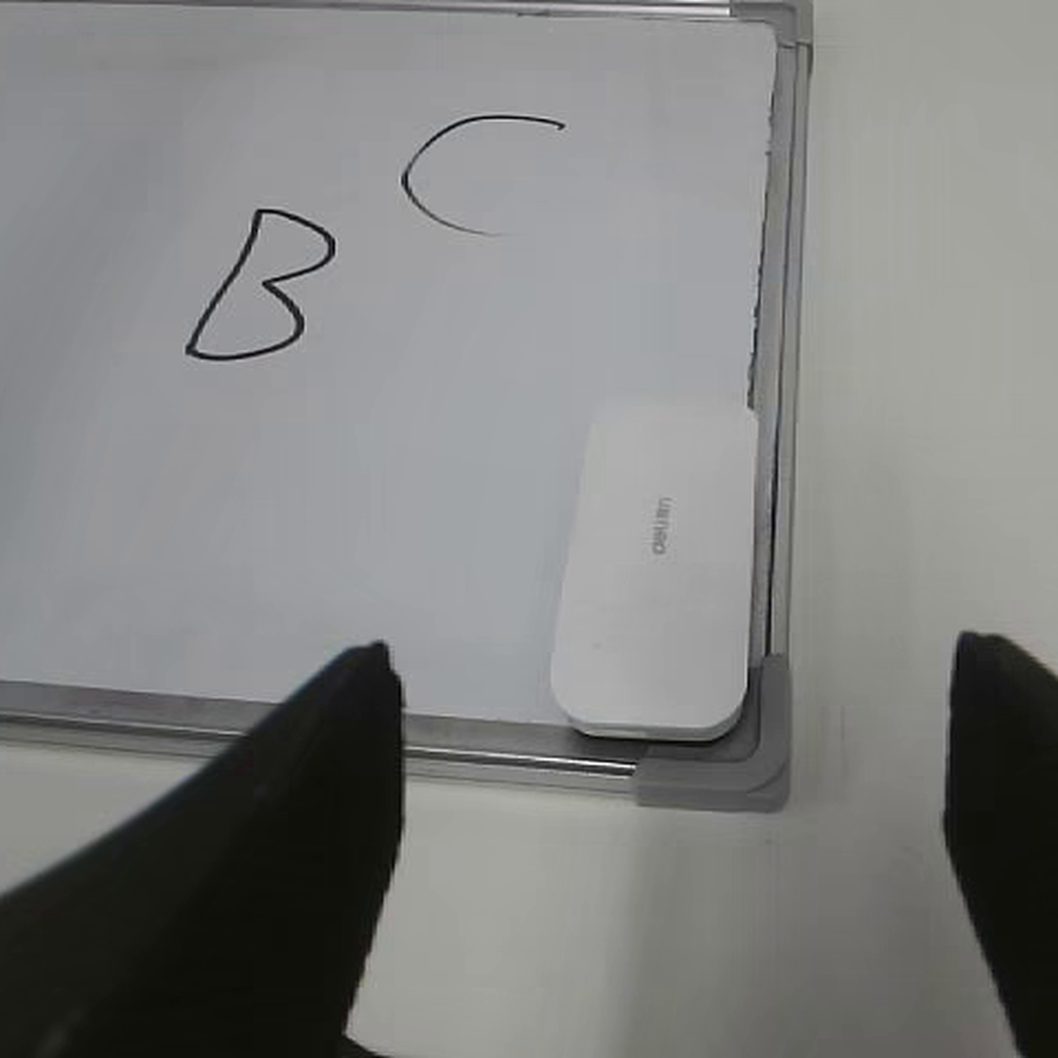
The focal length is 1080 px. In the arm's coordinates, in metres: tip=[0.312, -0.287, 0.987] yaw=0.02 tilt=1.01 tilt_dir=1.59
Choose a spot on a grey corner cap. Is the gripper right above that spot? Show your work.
Grey corner cap: at (735, 768)
Going straight down, the gripper lands at: (658, 1004)
Error right in the image ≈ 0.023 m
Error up in the image ≈ 0.062 m
Image right, in the arm's axes = (cos(yaw), sin(yaw)) = (cos(0.02), sin(0.02)) = (1.000, 0.020)
Image up, in the arm's axes = (-sin(yaw), cos(yaw)) = (-0.020, 1.000)
Move = error right · image right + error up · image up = 0.023 · (1.000, 0.020) + 0.062 · (-0.020, 1.000) = (0.022, 0.062) m
New position = tip + move = (0.312, -0.287) + (0.022, 0.062) = (0.334, -0.225) m
Length of the move = √(0.022² + 0.062²) = 0.066 m
Lined up (within 0.02 m)? 0.066 ≥ 0.02, so no
